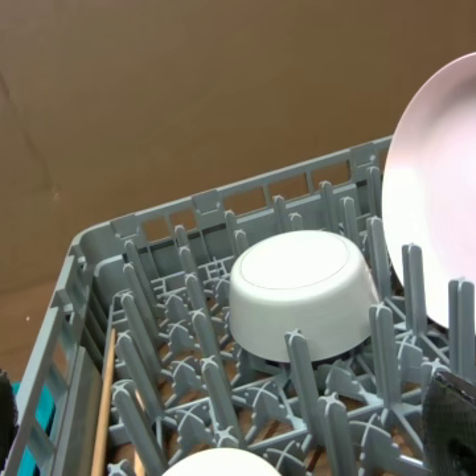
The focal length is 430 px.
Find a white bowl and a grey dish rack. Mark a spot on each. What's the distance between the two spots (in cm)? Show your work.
White bowl: at (302, 282), depth ~ 28.5 cm
Grey dish rack: at (143, 288), depth ~ 46.1 cm
Offset in the image plane ~ 13.8 cm
Depth offset = 46.1 - 28.5 = 17.6 cm
Distance = sqrt(offset in the image plane**2 + depth offset**2) = sqrt(13.8**2 + 17.6**2) = 22.4 cm
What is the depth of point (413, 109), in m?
0.336
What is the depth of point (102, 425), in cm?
31.7
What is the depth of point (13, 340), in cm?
50.0
